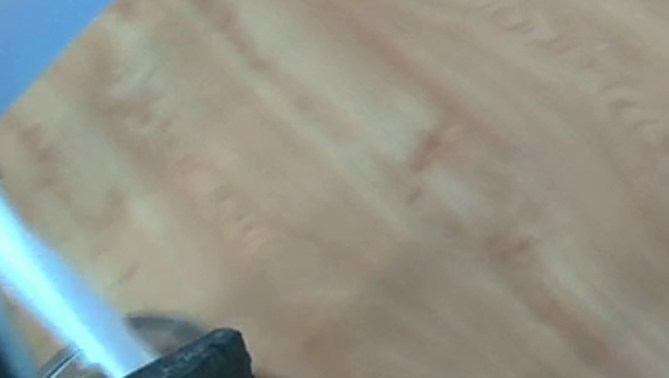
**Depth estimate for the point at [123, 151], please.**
Approximately 0.636 m.

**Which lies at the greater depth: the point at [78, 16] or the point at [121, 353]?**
The point at [78, 16].

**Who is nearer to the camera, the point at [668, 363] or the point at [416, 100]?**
The point at [668, 363].

